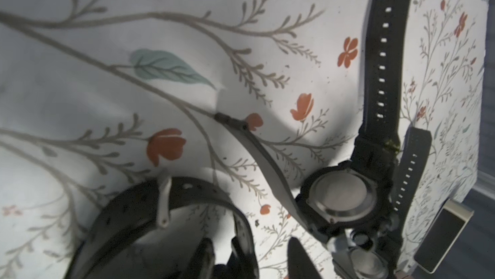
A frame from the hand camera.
Operator: Is the chunky black watch at (352, 204) still farther away than 0.7 inches along the line the tool tip is pointing?
[A] Yes
[B] No
Robot: A
Operator: Is the chunky black watch at (352, 204) to the gripper's left or to its right?
[A] right
[B] left
Robot: A
